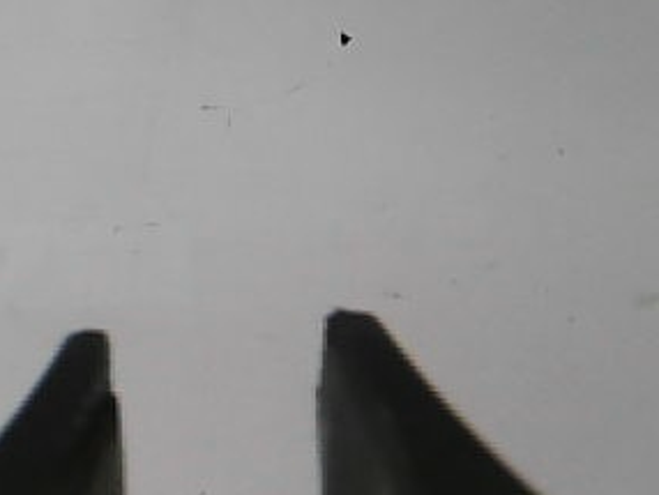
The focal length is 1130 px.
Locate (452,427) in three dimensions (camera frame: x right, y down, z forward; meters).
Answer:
(0.010, 0.014, 0.095)

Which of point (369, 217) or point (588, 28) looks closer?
point (369, 217)

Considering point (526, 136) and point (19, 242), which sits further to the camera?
point (526, 136)

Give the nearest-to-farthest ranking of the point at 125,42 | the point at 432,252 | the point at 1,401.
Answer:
the point at 1,401
the point at 432,252
the point at 125,42

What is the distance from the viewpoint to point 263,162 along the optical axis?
1.297 ft

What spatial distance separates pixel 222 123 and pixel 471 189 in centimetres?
8.9

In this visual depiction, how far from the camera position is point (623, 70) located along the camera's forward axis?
1.368 feet

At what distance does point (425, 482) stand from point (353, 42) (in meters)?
0.343

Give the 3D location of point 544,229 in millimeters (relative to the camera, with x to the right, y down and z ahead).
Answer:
(71, -7, 390)

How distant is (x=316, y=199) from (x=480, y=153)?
6.0 centimetres

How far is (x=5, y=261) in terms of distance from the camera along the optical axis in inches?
14.80

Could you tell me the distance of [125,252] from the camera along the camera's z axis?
380mm

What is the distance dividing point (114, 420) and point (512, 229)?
300 mm

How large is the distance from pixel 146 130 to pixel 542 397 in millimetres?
158

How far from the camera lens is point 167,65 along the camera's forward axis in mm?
409

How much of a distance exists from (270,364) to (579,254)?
108 mm

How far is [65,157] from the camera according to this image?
1.286 feet

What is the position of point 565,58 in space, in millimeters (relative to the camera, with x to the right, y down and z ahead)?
(85, -69, 418)

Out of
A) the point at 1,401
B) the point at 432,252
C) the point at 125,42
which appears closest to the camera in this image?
the point at 1,401

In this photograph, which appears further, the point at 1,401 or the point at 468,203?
the point at 468,203

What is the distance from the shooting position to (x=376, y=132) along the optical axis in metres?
0.402

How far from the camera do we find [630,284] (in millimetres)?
384

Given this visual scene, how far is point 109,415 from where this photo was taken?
0.099m
